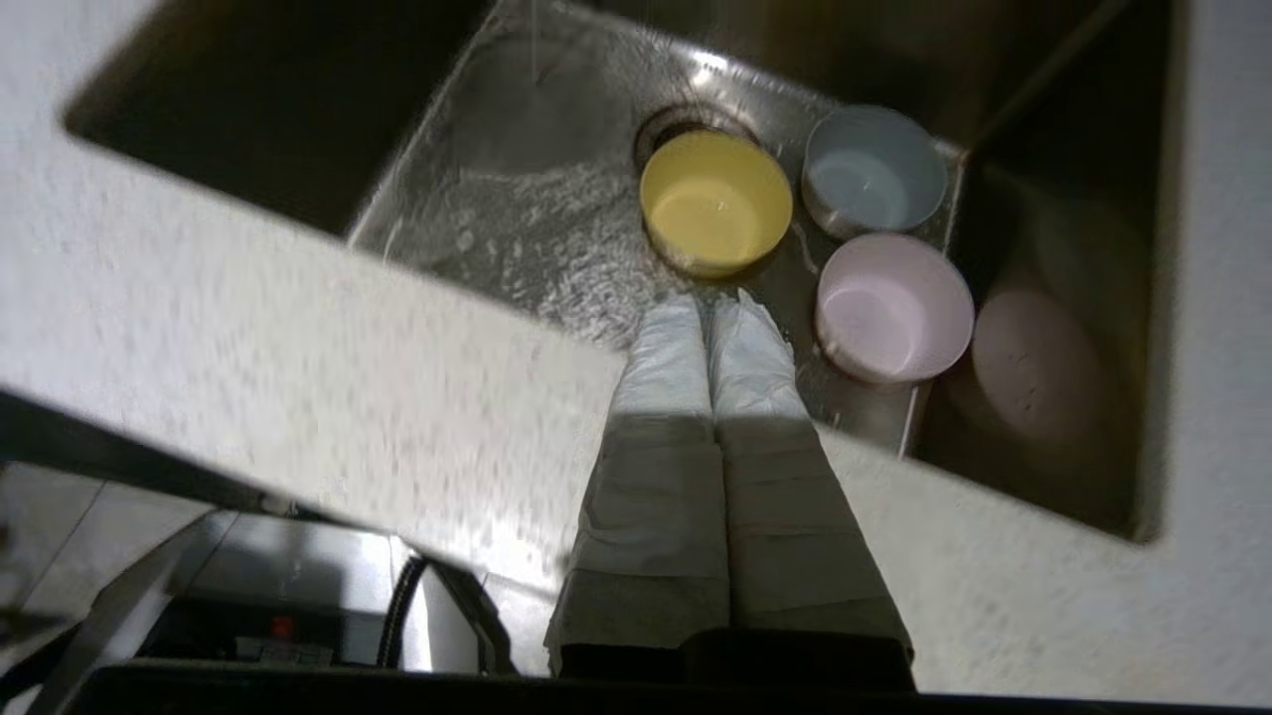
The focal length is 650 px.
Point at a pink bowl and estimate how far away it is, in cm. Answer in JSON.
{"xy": [894, 307], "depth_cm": 46.1}
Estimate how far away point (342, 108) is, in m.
0.439
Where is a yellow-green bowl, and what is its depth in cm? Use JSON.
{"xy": [716, 202], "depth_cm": 49.4}
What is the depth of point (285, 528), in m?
0.748
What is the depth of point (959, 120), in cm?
54.5
